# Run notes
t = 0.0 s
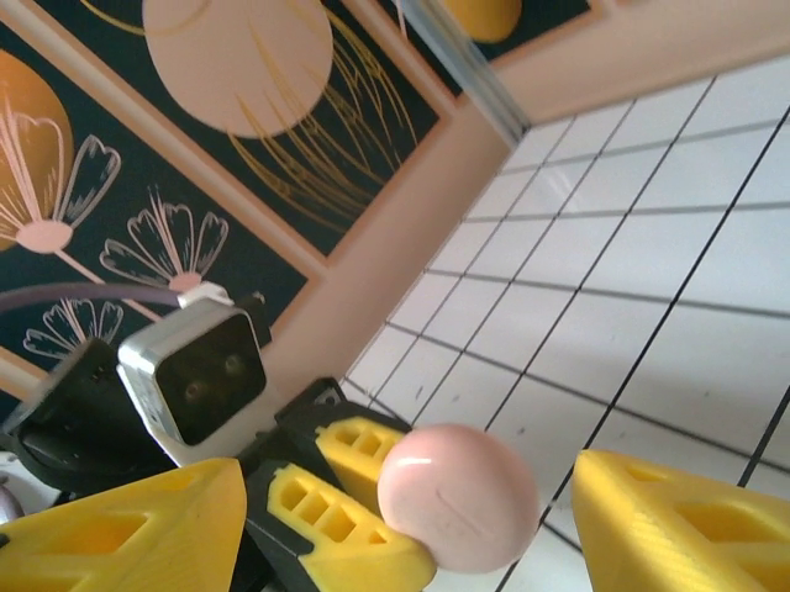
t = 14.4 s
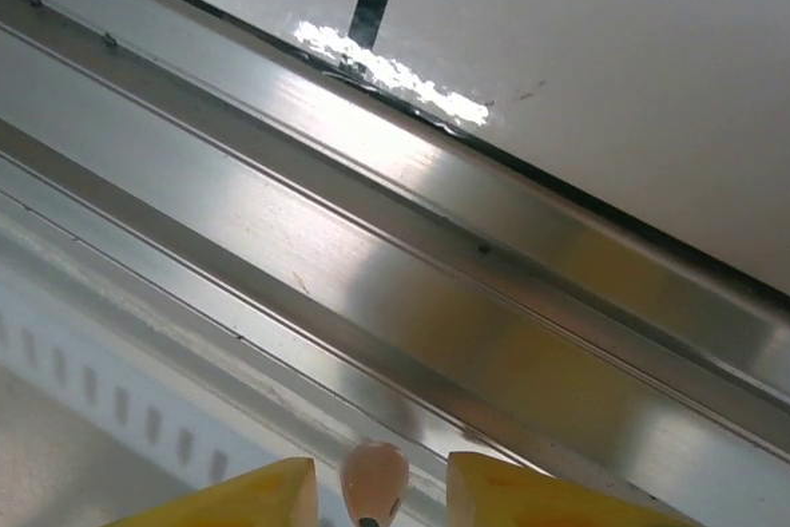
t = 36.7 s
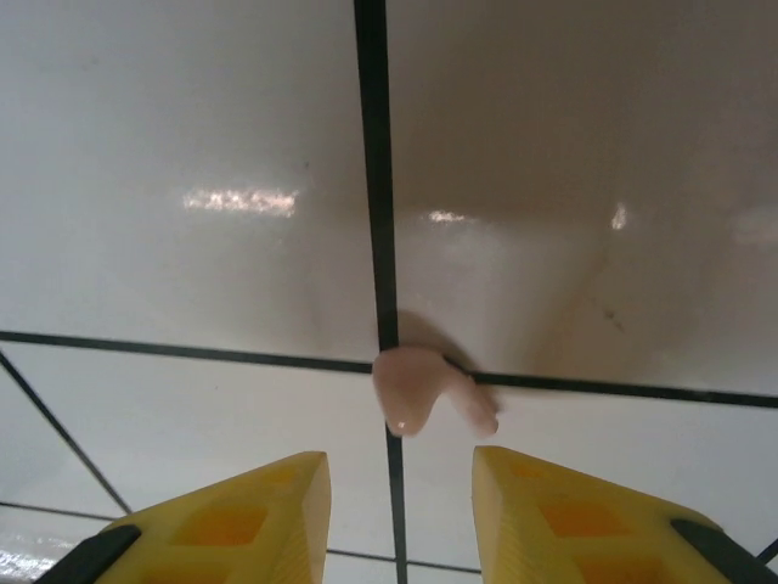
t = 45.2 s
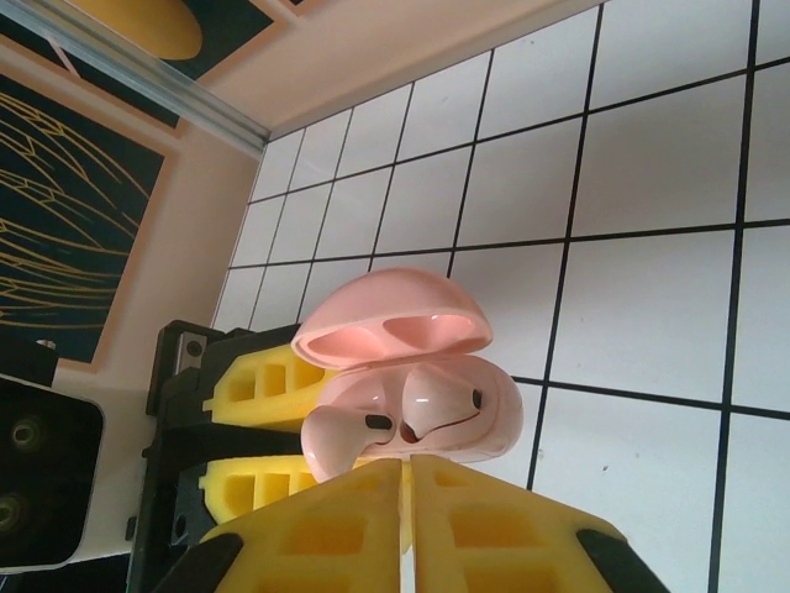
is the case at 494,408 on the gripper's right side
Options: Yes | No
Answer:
Yes
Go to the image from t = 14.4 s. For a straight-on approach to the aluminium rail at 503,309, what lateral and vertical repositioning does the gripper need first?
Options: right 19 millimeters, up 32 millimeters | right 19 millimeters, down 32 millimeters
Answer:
right 19 millimeters, up 32 millimeters
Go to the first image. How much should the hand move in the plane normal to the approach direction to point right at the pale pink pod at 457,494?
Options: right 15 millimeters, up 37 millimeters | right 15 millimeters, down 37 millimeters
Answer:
right 15 millimeters, down 37 millimeters
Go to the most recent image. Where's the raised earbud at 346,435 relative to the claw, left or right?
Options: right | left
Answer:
left
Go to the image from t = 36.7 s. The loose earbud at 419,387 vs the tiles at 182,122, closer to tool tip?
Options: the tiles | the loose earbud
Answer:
the loose earbud
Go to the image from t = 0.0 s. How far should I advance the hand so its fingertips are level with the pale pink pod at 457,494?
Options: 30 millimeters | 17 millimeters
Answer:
30 millimeters
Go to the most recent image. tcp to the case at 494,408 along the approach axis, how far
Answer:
19 millimeters.
